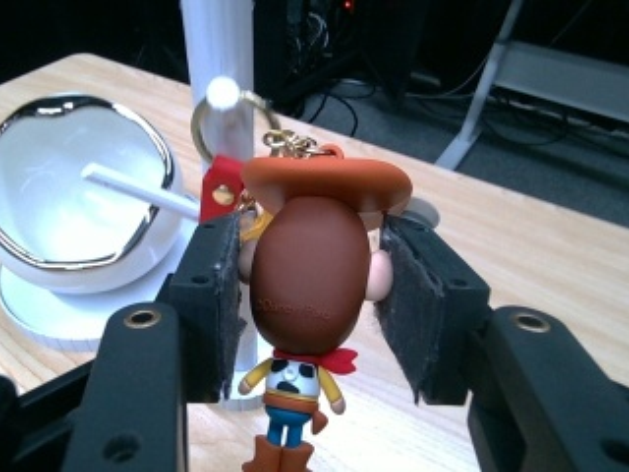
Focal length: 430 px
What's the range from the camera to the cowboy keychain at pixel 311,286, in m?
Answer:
0.088
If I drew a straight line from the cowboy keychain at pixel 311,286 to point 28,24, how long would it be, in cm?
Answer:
142.1
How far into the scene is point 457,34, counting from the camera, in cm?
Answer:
176.7
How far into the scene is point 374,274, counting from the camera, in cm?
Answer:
9.6
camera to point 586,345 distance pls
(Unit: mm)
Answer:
312
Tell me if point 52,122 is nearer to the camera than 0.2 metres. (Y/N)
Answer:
N.
